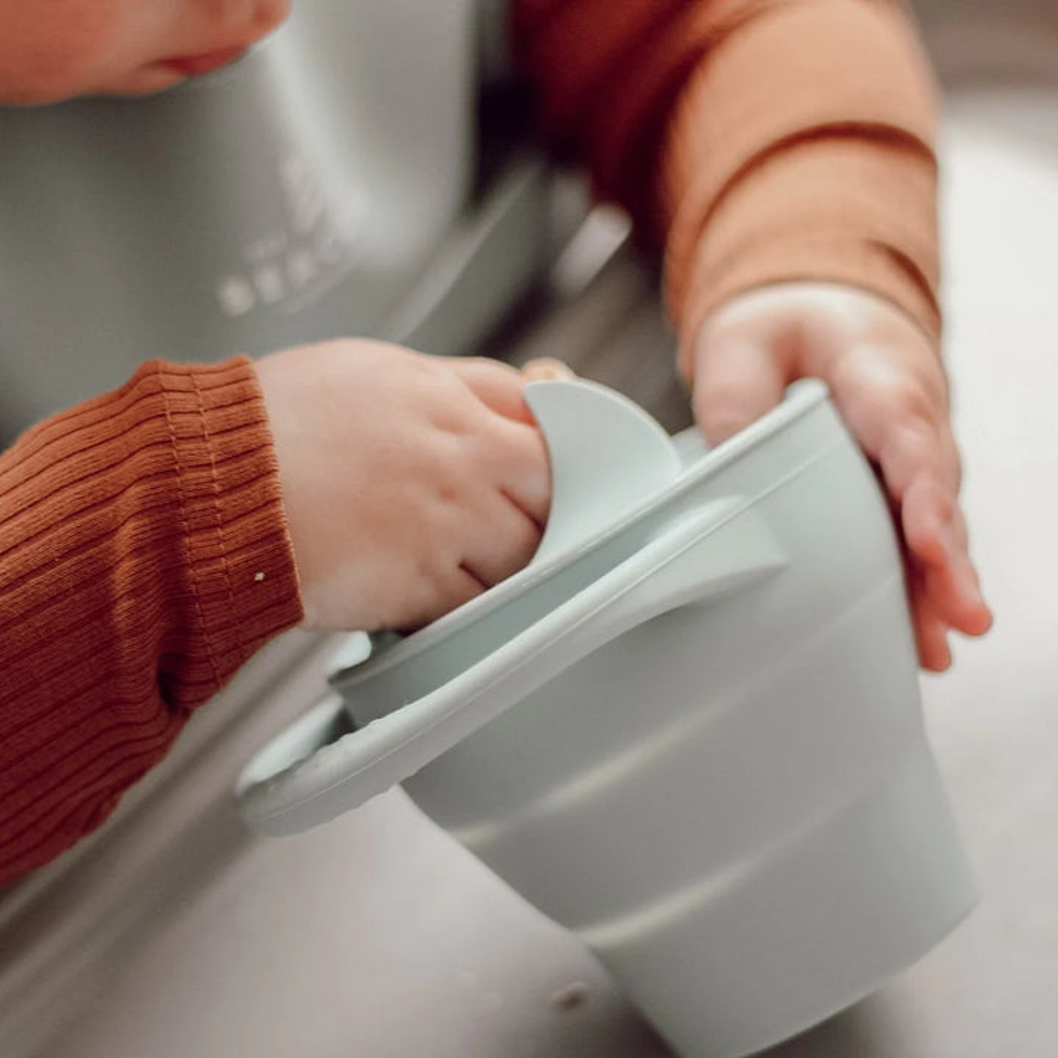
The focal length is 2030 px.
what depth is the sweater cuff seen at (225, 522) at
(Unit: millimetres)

Roughly 327 millimetres

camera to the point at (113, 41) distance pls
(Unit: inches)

Roughly 13.8 inches

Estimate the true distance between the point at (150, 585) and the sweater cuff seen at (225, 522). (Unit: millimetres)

Roughly 16 millimetres

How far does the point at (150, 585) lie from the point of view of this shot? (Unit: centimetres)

Roughly 32.7 centimetres

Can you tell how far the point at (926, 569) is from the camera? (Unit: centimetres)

Roughly 35.8 centimetres

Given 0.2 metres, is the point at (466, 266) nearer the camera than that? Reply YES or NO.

NO

